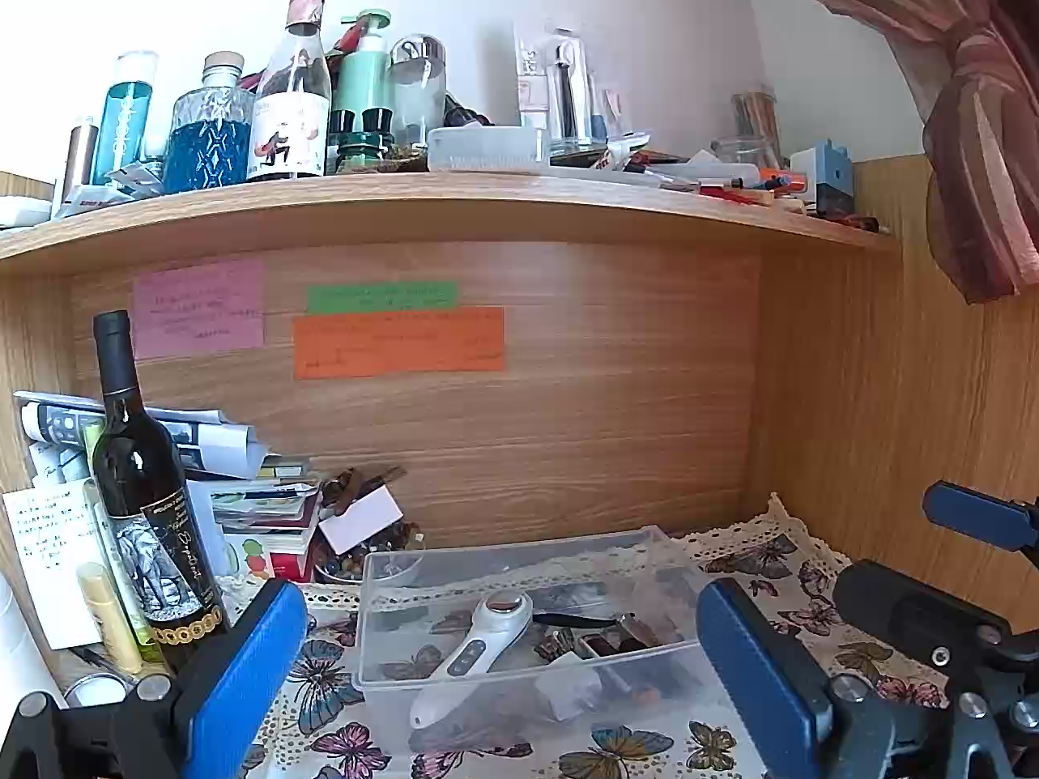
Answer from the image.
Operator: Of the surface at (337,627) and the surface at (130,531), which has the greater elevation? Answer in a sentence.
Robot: The one that's higher is the surface at (130,531).
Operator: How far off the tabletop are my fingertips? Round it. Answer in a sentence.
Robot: The tool tip's height over the tabletop is 21 centimetres.
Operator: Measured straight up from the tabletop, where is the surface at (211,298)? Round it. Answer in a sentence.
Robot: Measured up from the tabletop, the surface at (211,298) is at 28 centimetres.
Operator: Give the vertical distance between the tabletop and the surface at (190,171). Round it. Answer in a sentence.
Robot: Measured up from the tabletop, the surface at (190,171) is at 36 centimetres.
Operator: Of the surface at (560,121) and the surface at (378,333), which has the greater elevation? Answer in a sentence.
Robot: Of the surface at (560,121) and the surface at (378,333), the surface at (560,121) is higher.
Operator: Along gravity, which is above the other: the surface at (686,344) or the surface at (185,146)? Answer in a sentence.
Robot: The one that's higher is the surface at (185,146).
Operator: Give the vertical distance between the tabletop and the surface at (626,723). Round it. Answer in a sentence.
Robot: Relative to the tabletop, the height of the surface at (626,723) is 0 centimetres.
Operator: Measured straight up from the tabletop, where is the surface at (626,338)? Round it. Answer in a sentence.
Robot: The surface at (626,338) is 22 centimetres above the tabletop.
